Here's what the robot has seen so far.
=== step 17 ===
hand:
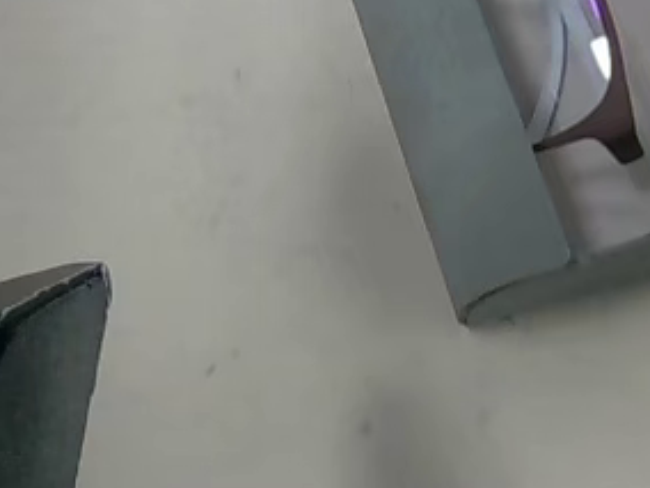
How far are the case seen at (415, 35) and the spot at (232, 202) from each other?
About 5 centimetres, straight-line.
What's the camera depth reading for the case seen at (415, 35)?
Approximately 18 centimetres.
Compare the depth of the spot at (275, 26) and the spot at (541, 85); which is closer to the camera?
The spot at (541, 85), I think.
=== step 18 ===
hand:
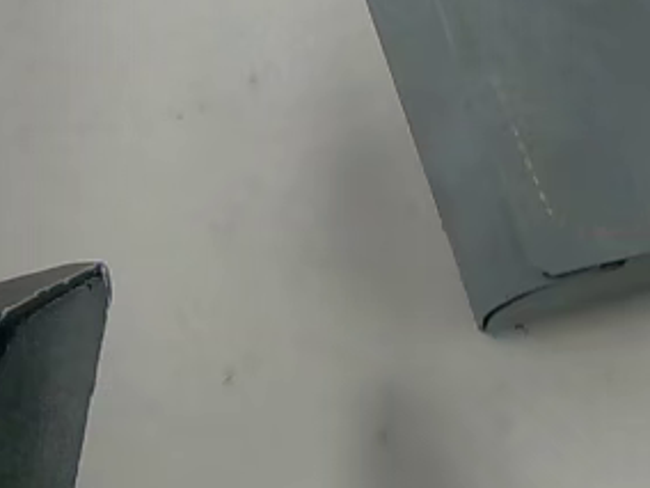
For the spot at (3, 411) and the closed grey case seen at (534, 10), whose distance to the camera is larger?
The closed grey case seen at (534, 10), I'd say.
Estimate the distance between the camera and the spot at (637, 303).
The spot at (637, 303) sits about 17 centimetres away.
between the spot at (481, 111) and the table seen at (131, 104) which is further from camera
The table seen at (131, 104) sits farther back.
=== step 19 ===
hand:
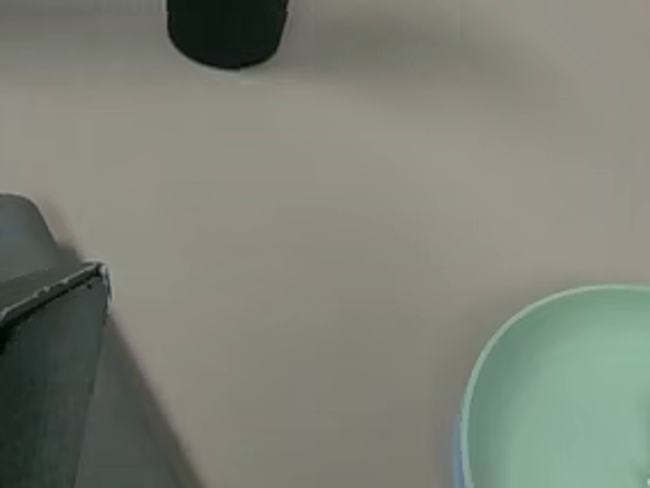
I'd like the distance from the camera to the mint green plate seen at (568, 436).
It's roughly 31 centimetres from the lens.
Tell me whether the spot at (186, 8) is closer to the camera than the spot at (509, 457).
Nope.
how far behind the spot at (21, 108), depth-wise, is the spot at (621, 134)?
My estimate is 8 centimetres.
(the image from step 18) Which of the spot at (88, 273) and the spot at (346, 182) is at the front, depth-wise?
The spot at (88, 273) is the nearer one.
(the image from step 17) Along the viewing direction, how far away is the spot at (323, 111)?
It's roughly 19 centimetres from the lens.
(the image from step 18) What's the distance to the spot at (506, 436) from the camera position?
The spot at (506, 436) sits about 16 centimetres away.
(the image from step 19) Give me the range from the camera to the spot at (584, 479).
It's 30 centimetres away.
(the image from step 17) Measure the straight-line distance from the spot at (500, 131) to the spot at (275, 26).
Looks like 6 centimetres.
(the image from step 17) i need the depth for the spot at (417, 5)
It's about 18 centimetres away.
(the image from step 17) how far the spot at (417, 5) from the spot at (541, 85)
approx 3 centimetres
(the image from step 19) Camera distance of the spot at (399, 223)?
About 39 centimetres from the camera.
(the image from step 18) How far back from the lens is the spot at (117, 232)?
The depth is 18 centimetres.
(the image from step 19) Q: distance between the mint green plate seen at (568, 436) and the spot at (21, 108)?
About 26 centimetres apart.
